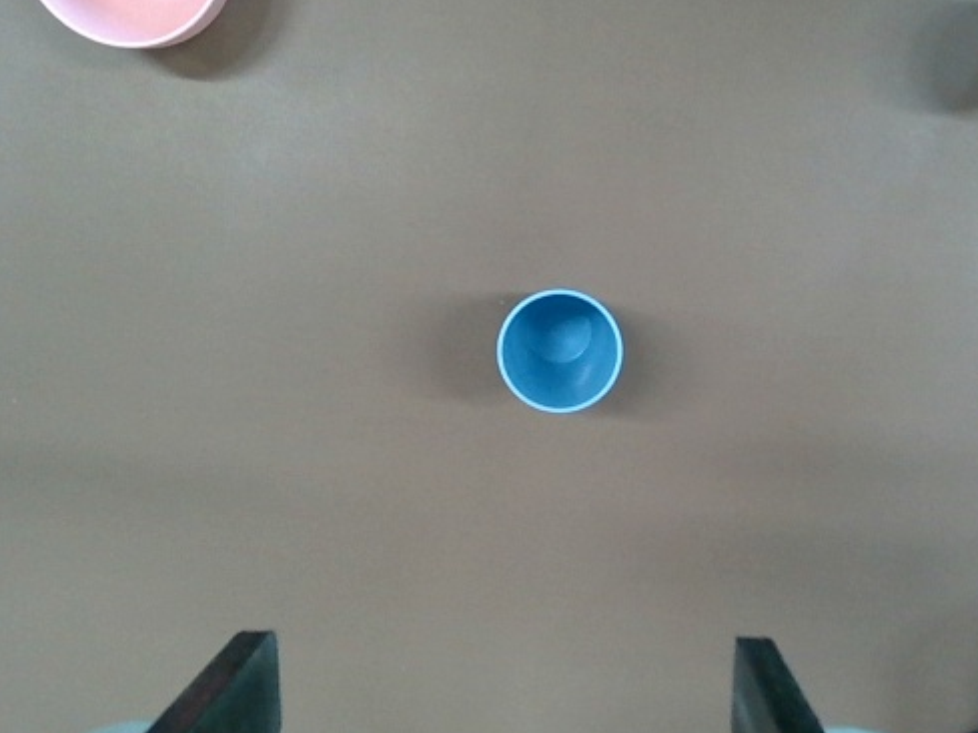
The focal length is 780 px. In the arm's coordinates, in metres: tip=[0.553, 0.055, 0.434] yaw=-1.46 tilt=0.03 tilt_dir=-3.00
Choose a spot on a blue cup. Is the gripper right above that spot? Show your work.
Blue cup: at (562, 339)
Spot straight below the gripper: (542, 376)
Gap right in the picture ≈ 0.014 m
Gap up in the picture ≈ 0.022 m
Picture right, in the arm's axes = (cos(yaw), sin(yaw)) = (cos(-1.46), sin(-1.46)) = (0.111, -0.994)
Picture up, in the arm's axes = (-sin(yaw), cos(yaw)) = (0.994, 0.111)
Move = gap right · picture right + gap up · picture up = 0.014 · (0.111, -0.994) + 0.022 · (0.994, 0.111) = (0.023, -0.011) m
New position = tip + move = (0.553, 0.055) + (0.023, -0.011) = (0.576, 0.044) m
Distance to move = √(0.023² + (-0.011)²) = 0.025 m
Lined up (within 0.02 m)? 0.025 ≥ 0.02, so no
